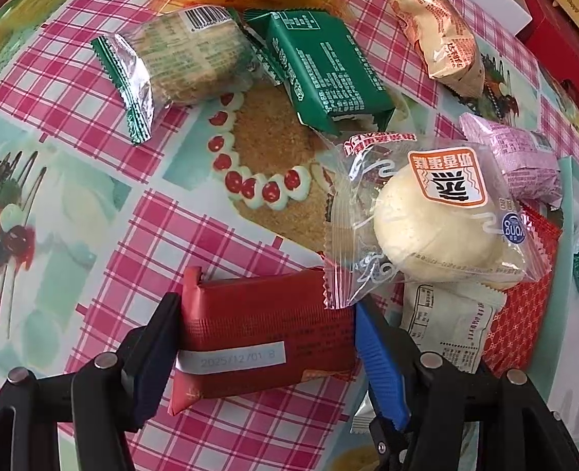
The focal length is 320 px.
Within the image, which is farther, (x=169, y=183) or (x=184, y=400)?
(x=169, y=183)

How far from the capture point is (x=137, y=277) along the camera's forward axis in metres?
0.116

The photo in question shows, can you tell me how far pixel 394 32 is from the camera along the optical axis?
0.180m

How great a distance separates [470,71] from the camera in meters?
0.148

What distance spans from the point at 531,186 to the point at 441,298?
101 mm

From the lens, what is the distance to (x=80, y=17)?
4.92 inches

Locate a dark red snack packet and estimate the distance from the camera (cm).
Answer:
[260,333], 10.3 cm

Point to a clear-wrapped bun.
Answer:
[430,219]

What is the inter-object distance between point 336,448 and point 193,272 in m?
0.106

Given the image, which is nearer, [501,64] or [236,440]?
[236,440]

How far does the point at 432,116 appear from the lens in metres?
0.172

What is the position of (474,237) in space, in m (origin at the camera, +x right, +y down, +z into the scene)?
(0.071, 0.001, 0.107)

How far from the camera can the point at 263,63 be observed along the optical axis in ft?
0.441

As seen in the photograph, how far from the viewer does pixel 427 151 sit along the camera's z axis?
4.58 inches

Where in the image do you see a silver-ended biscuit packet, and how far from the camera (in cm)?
(178, 65), 11.4 cm

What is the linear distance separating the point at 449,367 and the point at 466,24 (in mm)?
191

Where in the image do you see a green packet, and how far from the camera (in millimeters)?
(323, 69), 126 millimeters

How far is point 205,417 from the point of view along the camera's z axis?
0.114m

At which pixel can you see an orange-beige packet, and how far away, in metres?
(436, 23), 0.147 metres

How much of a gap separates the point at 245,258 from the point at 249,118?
0.065m

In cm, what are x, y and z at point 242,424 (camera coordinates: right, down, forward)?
(-1.9, 8.1, 11.7)
